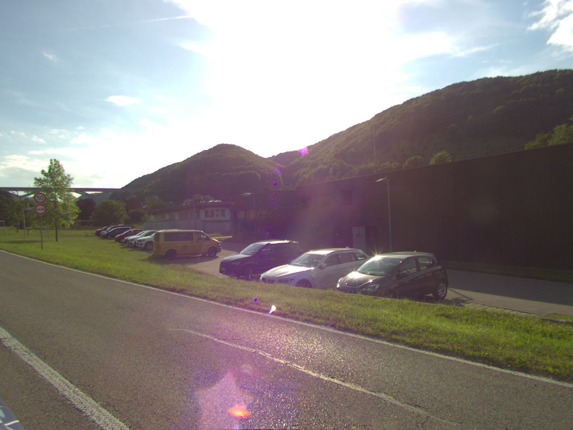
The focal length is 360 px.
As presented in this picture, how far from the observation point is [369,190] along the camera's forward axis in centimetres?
2630

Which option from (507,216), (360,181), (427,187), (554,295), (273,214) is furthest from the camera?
(273,214)

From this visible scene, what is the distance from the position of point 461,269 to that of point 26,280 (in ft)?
57.8

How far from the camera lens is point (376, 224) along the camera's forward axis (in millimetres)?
25923

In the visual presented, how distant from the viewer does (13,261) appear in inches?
525

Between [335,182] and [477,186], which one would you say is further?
[335,182]

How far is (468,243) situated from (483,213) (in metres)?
1.83

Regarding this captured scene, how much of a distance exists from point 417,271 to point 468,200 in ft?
37.2

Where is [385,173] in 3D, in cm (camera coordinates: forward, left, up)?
(2498, -676, 277)

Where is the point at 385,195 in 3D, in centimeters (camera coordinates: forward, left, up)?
(2516, -685, 129)

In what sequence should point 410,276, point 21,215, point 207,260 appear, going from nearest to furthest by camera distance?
point 410,276 → point 207,260 → point 21,215

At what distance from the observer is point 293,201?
37.7 m

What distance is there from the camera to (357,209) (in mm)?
27169

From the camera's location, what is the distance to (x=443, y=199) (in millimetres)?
21673

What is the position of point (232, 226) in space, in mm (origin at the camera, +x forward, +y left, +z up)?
(45093, 6831, -1449)

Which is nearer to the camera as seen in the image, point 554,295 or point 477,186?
point 554,295

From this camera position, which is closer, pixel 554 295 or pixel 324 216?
pixel 554 295

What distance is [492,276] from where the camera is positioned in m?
16.1

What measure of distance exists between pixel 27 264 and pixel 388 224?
813 inches

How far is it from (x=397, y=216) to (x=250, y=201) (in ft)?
67.6

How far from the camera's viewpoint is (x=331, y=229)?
29.9 metres

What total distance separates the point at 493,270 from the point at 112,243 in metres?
38.8

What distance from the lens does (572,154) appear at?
54.5 feet
